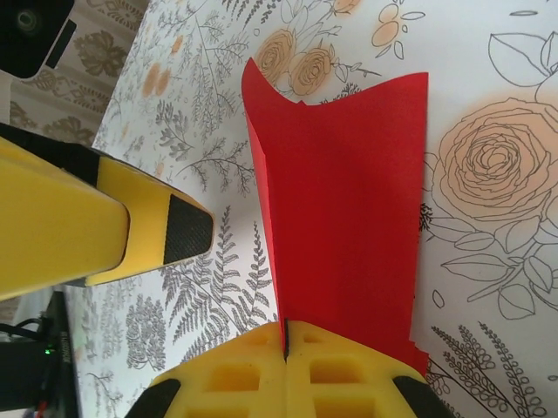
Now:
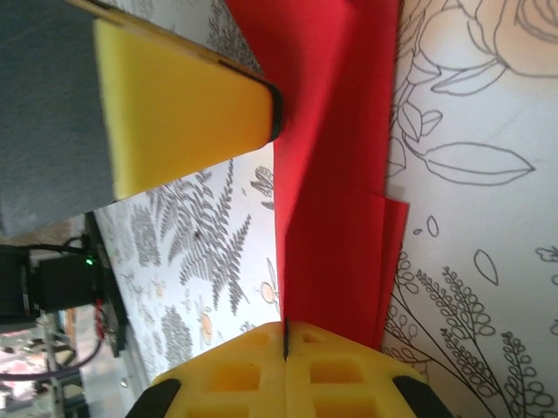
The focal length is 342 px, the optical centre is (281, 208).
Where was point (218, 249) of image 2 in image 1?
hidden
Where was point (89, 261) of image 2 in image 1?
[46, 351]
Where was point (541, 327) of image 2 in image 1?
out of view
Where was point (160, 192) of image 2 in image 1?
[187, 289]
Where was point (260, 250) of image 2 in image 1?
hidden
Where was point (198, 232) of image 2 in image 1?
hidden
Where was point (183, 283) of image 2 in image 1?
hidden
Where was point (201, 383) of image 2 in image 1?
on the gripper
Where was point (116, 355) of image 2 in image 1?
out of view
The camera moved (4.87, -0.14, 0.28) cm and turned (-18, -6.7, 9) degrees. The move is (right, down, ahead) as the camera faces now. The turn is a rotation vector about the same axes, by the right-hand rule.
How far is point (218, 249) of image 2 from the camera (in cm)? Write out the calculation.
In image 1: hidden, so can't triangulate
Depth ≈ 16.2 cm
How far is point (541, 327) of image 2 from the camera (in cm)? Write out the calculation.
In image 1: out of view, so can't triangulate
Depth ≈ 6.0 cm
